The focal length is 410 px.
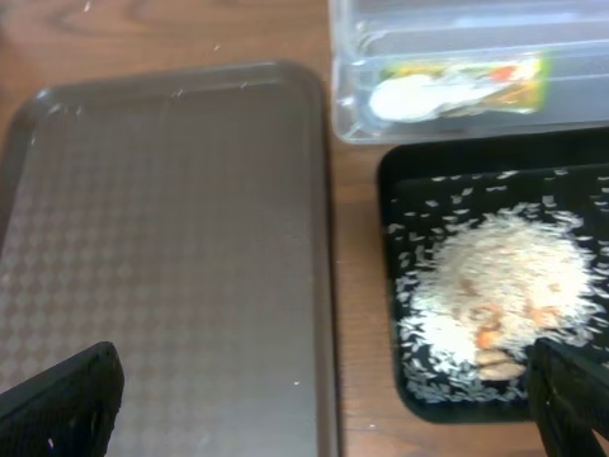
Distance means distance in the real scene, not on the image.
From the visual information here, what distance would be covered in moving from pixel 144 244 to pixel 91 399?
0.28 meters

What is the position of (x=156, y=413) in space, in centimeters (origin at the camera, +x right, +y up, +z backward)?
(-10.7, -13.4, -30.1)

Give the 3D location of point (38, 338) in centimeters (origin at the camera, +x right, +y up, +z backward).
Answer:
(-21.3, -8.8, -33.3)

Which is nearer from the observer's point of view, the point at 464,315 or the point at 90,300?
the point at 464,315

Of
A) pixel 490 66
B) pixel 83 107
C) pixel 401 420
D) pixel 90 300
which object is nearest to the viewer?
pixel 401 420

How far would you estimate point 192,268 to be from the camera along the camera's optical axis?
33.4 centimetres

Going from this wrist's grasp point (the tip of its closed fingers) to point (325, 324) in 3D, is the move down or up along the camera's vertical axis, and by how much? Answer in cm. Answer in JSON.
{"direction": "down", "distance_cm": 3.6}

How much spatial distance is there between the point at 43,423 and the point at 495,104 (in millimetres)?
339

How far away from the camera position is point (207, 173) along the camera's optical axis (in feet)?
1.19

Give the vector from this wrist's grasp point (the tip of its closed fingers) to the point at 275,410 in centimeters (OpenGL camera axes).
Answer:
(-2.2, -9.3, -19.4)

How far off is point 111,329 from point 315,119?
9.48 inches

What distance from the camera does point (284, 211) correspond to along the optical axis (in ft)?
1.11

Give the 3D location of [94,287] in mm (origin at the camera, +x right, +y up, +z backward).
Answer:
(-172, -48, -341)

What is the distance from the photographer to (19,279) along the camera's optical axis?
0.35m

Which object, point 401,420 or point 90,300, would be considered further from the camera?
point 90,300

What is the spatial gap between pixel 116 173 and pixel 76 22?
205 millimetres

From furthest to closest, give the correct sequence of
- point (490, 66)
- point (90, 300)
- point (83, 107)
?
point (83, 107)
point (90, 300)
point (490, 66)

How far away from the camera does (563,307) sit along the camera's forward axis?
0.919ft

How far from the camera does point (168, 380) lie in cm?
30.7

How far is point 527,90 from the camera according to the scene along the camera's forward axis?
31.4 cm

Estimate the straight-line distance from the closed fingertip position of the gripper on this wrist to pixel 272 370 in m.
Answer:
0.22

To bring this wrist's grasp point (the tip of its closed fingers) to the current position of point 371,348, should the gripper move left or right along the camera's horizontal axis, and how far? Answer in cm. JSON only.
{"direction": "right", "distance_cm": 4.6}

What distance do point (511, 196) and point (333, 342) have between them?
177 millimetres

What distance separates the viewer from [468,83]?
312 mm

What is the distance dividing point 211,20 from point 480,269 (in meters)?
0.35

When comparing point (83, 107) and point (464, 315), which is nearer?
point (464, 315)

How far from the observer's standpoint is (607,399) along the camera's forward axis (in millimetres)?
68
